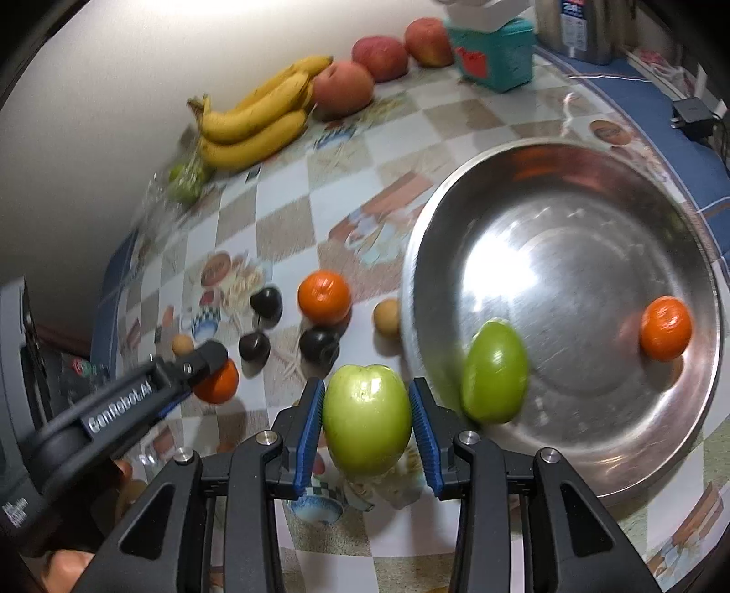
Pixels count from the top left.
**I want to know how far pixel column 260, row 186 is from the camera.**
roughly 28.5 cm

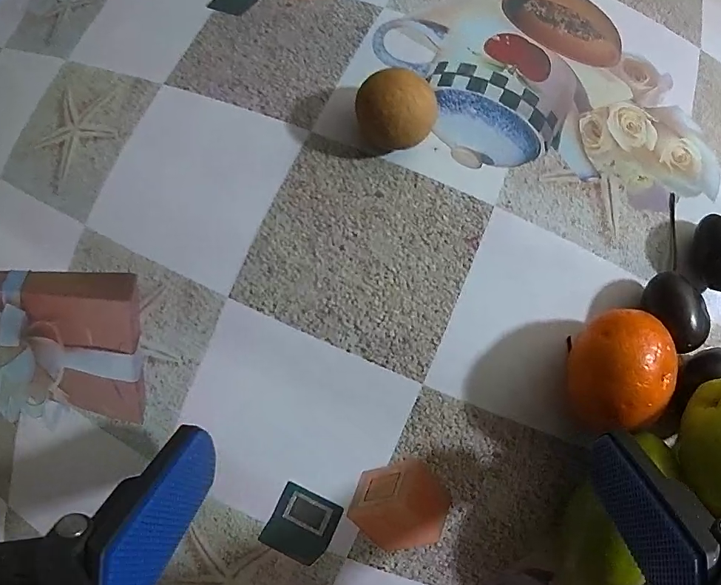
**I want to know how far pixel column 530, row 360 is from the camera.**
roughly 13.5 cm

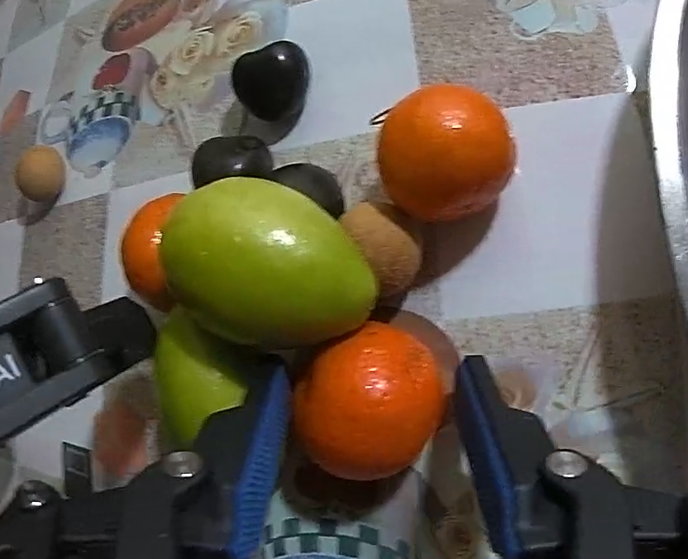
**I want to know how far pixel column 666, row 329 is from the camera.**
roughly 11.8 cm

